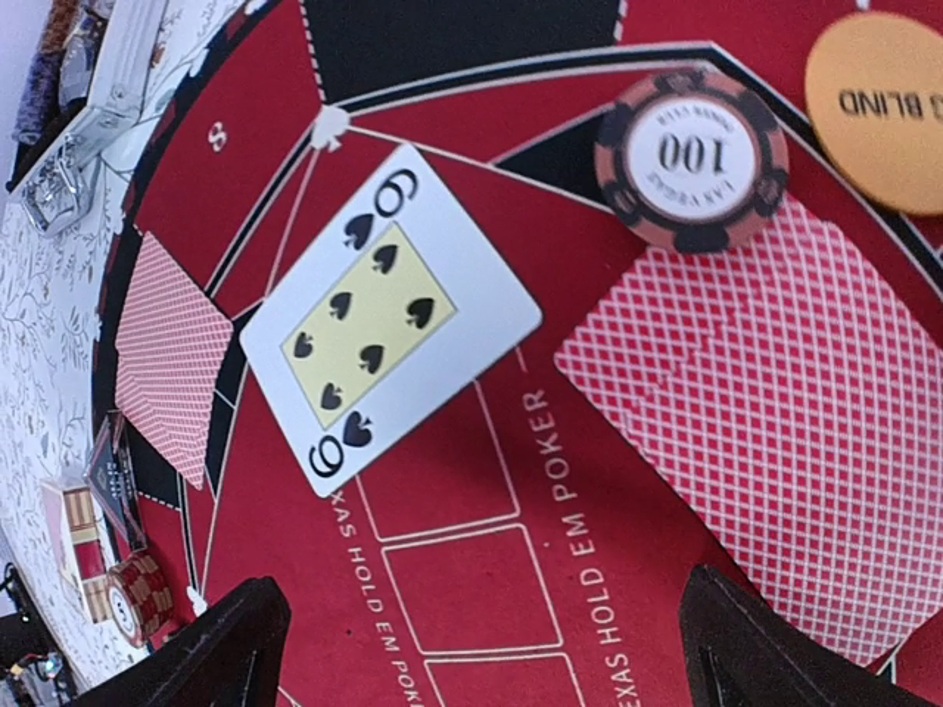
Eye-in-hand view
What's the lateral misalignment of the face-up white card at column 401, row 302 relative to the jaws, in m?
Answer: My estimate is 0.020 metres left.
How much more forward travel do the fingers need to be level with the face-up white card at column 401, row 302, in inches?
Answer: Looks like 2.4 inches.
